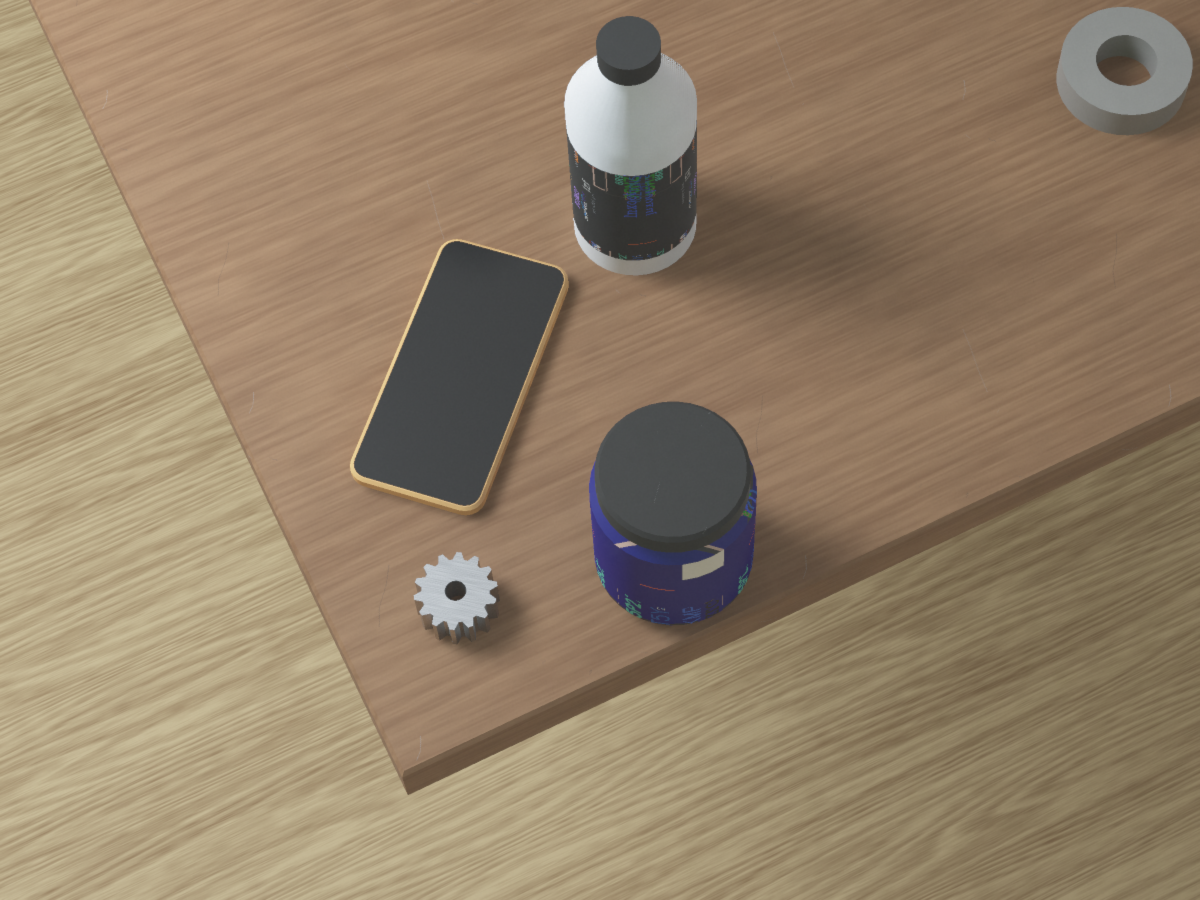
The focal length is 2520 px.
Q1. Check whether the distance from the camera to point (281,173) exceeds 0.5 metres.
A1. yes

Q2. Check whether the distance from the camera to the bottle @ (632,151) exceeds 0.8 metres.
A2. yes

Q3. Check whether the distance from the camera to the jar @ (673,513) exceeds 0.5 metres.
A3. yes

